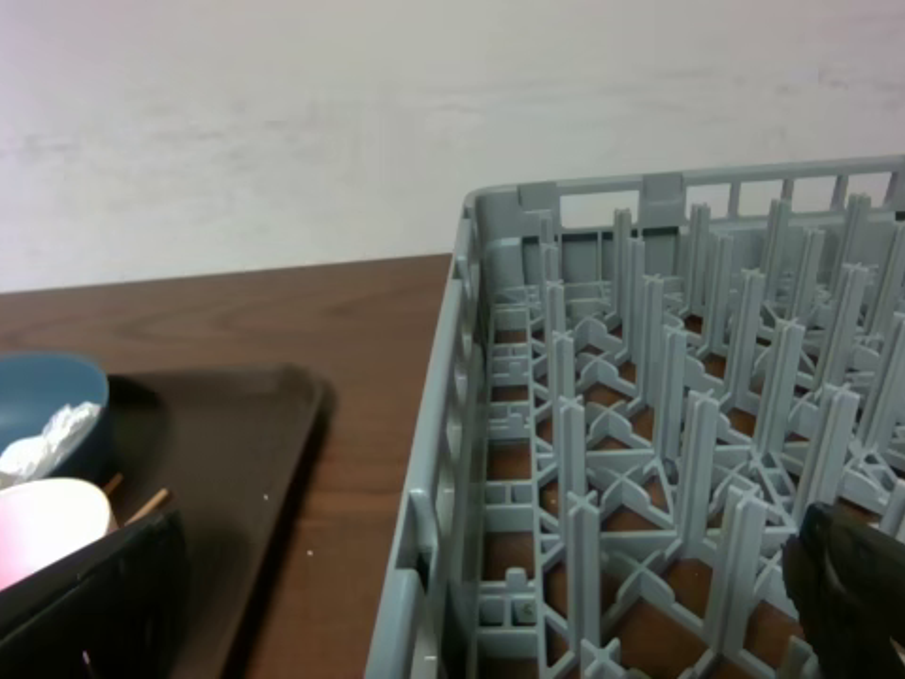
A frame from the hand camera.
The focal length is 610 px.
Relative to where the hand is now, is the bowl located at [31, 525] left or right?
The answer is left.
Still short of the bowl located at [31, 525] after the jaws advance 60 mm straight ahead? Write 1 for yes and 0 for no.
1
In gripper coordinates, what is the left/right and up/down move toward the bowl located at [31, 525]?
Shift 176 mm to the left and 94 mm down.
